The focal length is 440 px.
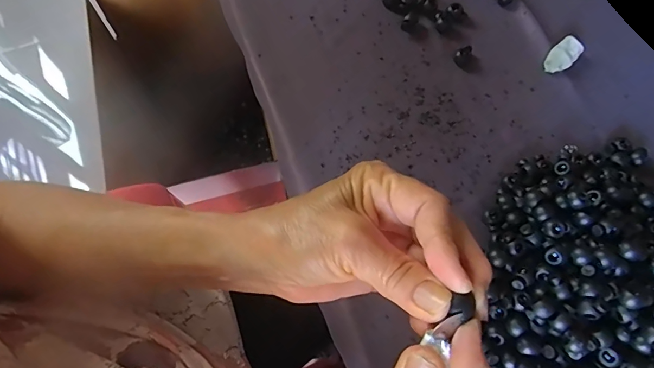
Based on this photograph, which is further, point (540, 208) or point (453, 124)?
point (453, 124)

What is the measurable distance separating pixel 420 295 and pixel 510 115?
0.261 meters

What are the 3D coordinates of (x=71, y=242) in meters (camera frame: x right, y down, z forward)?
(-0.148, 0.034, 0.253)

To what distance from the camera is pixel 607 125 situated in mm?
392

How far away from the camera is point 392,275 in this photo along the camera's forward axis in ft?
0.636

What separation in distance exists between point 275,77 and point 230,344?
232 mm

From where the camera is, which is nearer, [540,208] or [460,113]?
[540,208]

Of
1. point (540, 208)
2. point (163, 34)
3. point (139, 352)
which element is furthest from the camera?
point (163, 34)

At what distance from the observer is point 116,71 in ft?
2.761

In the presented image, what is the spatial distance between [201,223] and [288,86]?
7.68 inches

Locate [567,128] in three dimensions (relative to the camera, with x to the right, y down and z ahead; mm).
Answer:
(214, -50, 389)

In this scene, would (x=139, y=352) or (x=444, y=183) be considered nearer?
(x=139, y=352)

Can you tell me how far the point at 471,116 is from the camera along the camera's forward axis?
0.388 m

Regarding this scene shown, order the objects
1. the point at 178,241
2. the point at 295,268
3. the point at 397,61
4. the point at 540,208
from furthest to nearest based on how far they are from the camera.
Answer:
the point at 397,61 → the point at 540,208 → the point at 178,241 → the point at 295,268

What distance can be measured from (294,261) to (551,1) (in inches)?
14.99

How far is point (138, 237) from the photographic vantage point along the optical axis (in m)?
0.247

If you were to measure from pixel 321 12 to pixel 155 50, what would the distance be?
545 millimetres

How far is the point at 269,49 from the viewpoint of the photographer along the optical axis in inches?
15.95

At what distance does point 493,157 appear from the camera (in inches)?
14.79

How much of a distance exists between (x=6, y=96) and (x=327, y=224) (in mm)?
2325

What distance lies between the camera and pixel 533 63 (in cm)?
40.9

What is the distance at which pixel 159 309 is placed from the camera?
0.337 meters

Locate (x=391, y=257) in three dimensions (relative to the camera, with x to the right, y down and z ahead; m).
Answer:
(0.029, 0.033, 0.196)
